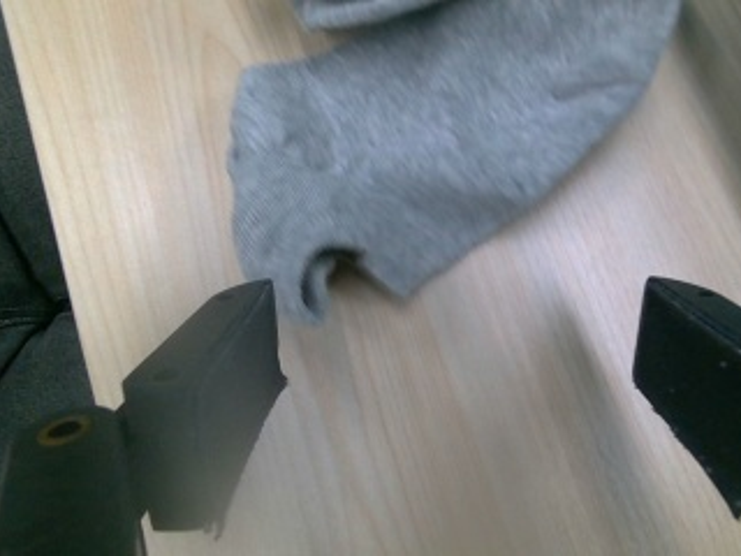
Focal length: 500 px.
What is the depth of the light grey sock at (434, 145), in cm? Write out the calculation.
Real size ≈ 12.5 cm
Opposite edges: (235, 213), (651, 72)
Size in the image = √((651 - 235)² + (213 - 72)²) = 439 px
Distance = focal length · real size / size in the image = 500 · 12.5 / 439 = 14.2 cm
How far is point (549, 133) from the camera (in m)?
0.148
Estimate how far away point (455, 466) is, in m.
0.143
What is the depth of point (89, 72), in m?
0.171
